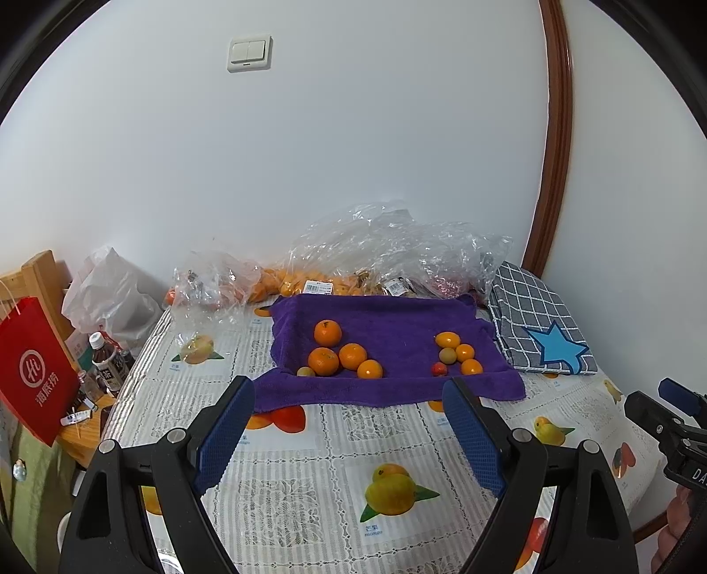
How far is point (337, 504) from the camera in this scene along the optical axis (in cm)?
21.2

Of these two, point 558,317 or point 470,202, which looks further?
point 470,202

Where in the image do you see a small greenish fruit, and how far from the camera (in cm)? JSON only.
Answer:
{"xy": [305, 372], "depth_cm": 34.0}

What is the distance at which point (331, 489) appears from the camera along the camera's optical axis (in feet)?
0.74

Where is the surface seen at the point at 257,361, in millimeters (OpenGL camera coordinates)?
(-136, -83, -379)

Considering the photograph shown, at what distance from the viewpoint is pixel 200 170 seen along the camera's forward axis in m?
0.46

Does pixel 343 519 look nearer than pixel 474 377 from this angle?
Yes

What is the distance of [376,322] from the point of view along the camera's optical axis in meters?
0.48

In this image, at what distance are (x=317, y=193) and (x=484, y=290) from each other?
410 millimetres

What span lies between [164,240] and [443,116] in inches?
27.95

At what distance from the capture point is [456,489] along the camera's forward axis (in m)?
0.23

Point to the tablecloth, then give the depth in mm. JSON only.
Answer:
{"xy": [331, 441], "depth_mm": 279}

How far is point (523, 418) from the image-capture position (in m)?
0.30

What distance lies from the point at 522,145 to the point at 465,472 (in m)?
0.76

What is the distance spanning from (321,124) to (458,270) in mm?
417

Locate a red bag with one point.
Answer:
(31, 371)

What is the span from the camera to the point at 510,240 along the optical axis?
571 mm

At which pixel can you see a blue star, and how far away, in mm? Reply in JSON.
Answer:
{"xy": [558, 347], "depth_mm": 412}

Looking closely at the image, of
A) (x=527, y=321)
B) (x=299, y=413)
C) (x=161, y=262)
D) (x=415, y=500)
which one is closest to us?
(x=415, y=500)

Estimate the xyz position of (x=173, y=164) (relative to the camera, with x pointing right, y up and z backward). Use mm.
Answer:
(-382, 307, -438)

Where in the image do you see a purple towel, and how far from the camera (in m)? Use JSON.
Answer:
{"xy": [397, 326], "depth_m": 0.478}

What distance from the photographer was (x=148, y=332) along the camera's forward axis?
0.49m

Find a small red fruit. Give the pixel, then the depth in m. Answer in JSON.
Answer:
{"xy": [439, 368], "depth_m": 0.366}
